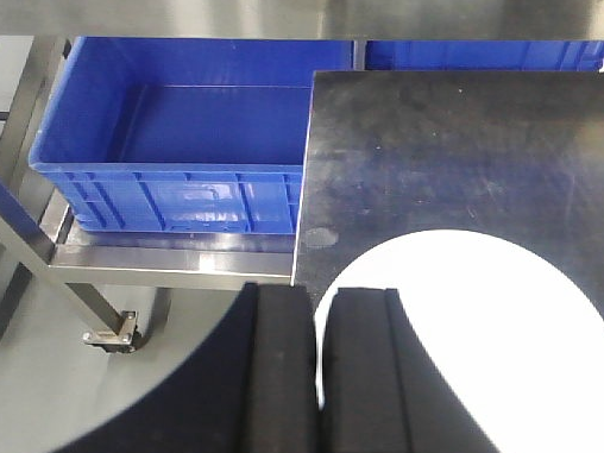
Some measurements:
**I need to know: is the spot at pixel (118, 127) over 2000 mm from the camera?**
Nope

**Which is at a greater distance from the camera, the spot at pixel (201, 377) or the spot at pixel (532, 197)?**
spot at pixel (532, 197)

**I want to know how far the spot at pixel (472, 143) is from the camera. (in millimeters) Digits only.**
460

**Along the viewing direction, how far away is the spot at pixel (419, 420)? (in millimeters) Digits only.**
79

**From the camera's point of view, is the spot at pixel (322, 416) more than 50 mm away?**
Yep

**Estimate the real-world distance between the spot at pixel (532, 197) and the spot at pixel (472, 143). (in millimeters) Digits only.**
63

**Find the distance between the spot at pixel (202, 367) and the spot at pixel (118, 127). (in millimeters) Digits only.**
1010

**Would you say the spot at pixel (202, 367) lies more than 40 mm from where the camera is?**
Yep

